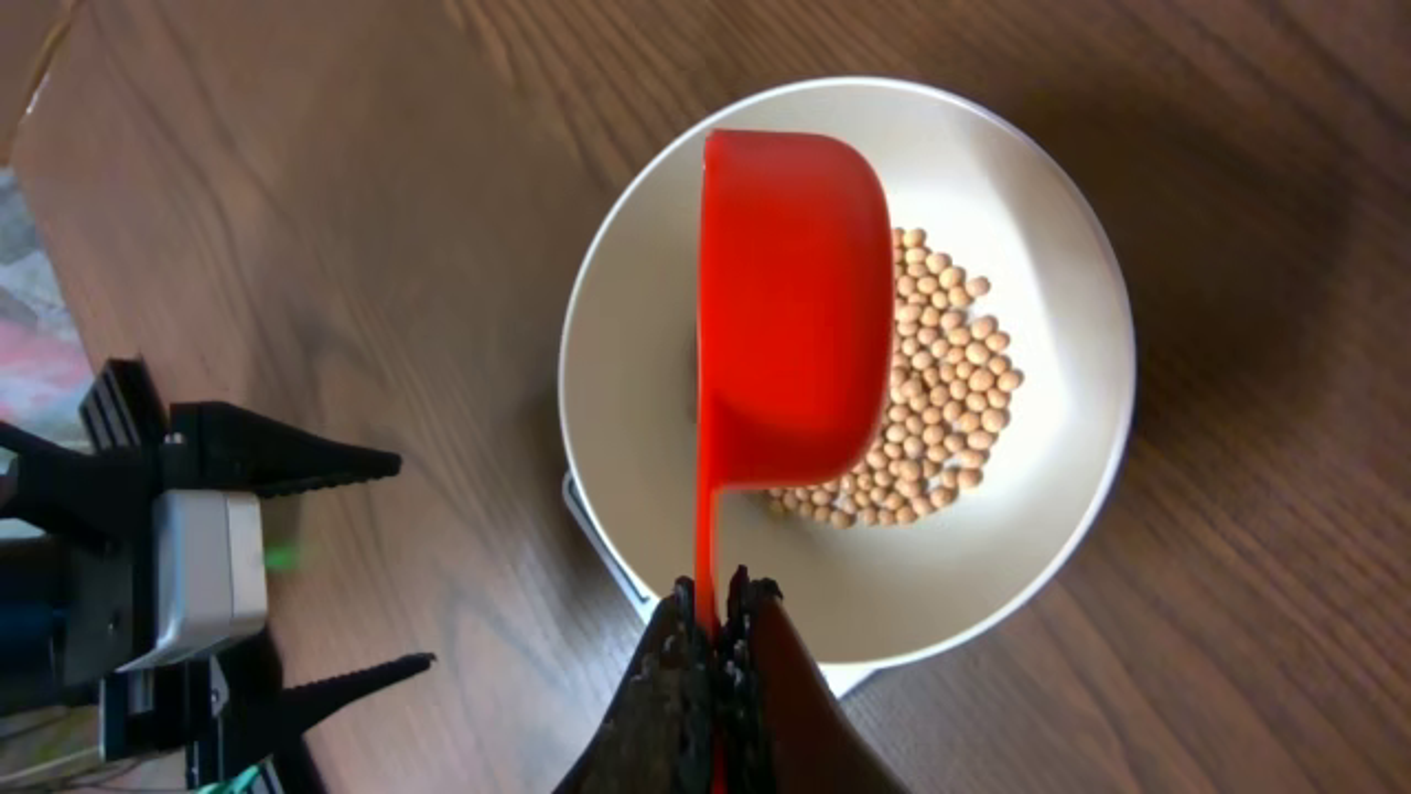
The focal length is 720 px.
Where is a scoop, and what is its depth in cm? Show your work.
Pixel: (796, 230)
Endpoints: (699, 383), (884, 385)
Span in the image = sqrt((884 - 699)^2 + (385 - 383)^2) = 185 px
True span: about 2.5 cm
Depth = focal length * true span / span in the image = 720 * 2.5 / 185 = 9.7 cm
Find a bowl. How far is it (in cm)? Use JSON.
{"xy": [894, 587], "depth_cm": 22.1}
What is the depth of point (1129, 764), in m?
0.246
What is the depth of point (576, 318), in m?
0.241
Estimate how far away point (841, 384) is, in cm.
9.3
